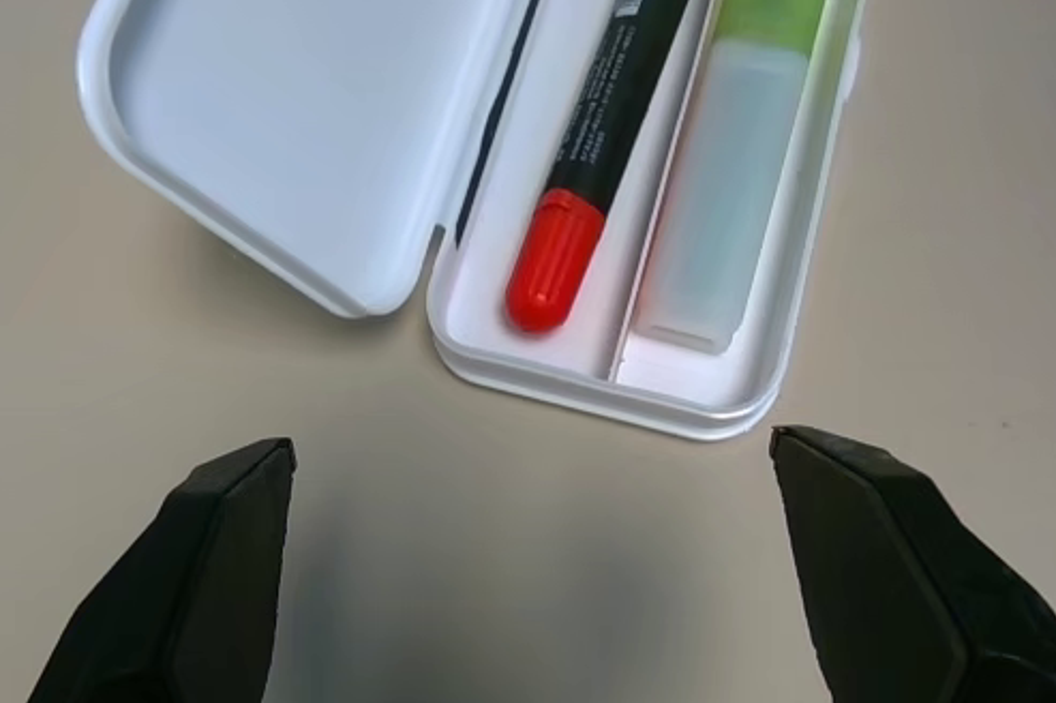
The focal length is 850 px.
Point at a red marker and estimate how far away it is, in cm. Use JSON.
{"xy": [630, 58], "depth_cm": 21.6}
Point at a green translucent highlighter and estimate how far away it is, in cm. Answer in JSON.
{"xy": [740, 118], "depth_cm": 21.1}
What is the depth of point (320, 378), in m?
0.211
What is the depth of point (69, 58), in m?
0.243
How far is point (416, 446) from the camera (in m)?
0.204
